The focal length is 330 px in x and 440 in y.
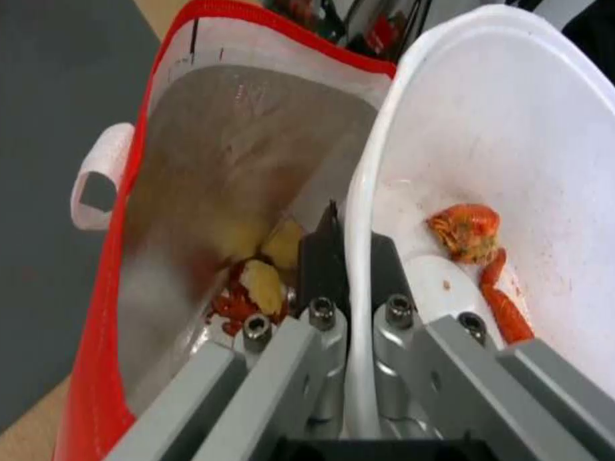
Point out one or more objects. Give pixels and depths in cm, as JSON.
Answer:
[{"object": "white bowl", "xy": [523, 154], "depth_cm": 20.3}]

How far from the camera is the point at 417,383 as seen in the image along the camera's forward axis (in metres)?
0.085

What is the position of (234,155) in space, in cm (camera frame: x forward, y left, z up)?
(26.6, 5.9, 4.6)

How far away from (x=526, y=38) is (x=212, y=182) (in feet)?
0.741

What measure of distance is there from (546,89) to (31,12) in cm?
54.1

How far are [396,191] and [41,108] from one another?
40.2 cm

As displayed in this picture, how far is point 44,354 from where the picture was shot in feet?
0.979

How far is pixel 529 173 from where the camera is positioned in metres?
0.207

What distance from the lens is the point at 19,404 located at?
0.280m

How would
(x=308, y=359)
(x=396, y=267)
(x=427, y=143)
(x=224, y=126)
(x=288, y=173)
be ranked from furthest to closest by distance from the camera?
1. (x=288, y=173)
2. (x=224, y=126)
3. (x=427, y=143)
4. (x=396, y=267)
5. (x=308, y=359)

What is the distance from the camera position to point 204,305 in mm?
388

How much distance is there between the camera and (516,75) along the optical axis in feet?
0.588

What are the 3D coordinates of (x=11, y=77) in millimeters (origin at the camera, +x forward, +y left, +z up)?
(363, 328, 128)

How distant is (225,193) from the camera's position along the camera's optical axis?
297 millimetres

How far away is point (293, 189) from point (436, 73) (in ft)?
0.658

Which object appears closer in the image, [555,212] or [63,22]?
[555,212]

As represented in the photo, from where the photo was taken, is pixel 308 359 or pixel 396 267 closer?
pixel 308 359

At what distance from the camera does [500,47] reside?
0.169 metres
